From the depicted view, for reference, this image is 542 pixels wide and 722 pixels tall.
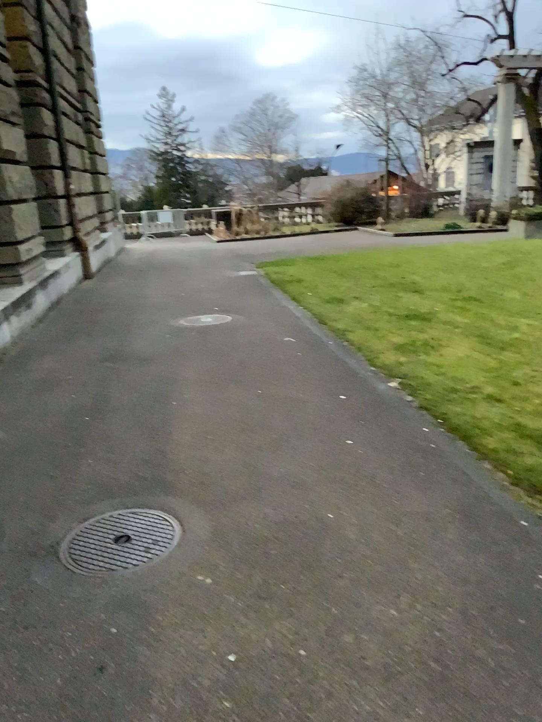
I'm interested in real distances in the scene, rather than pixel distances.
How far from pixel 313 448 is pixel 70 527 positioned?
1443 mm

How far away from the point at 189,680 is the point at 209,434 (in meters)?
2.03

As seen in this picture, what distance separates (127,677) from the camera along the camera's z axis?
6.35ft

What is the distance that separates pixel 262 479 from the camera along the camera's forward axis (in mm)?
3240

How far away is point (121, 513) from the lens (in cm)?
296

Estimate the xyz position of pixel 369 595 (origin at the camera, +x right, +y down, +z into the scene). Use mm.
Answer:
(378, 916, 2270)

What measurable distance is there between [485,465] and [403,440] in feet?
1.75

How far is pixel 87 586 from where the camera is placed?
7.92ft

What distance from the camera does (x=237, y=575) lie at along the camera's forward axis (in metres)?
2.44

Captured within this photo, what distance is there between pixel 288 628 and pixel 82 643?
2.37 ft

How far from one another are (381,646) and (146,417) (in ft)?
8.40

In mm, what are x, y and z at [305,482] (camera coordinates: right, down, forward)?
(186, 686, 3184)

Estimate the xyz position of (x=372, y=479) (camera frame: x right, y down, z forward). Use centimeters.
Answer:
(54, 67, 318)

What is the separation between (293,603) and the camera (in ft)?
7.38

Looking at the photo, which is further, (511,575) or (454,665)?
(511,575)

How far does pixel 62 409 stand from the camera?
4.41 m

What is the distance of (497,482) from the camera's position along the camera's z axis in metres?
3.07

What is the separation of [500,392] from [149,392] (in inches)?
103

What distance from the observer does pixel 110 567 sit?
8.35ft
